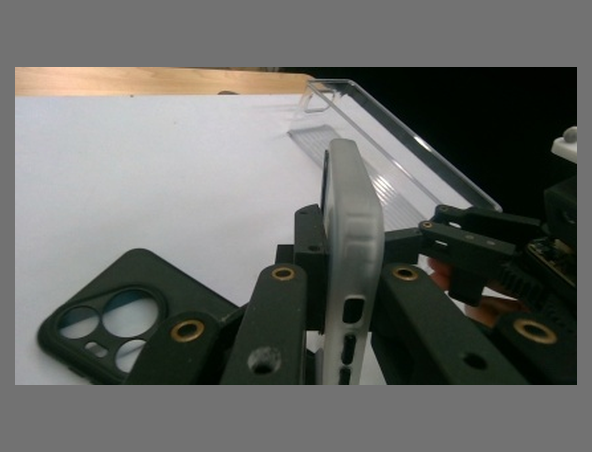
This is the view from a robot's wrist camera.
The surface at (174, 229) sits 23 cm from the camera.
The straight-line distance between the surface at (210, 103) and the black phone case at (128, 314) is 28 cm.
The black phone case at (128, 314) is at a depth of 18 cm.
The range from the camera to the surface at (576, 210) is 12 cm.
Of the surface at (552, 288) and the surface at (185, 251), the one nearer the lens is the surface at (552, 288).
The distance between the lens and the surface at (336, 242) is 7 cm.
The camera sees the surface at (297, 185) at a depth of 33 cm.
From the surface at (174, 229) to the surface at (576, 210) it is 24 cm.
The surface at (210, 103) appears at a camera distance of 36 cm.
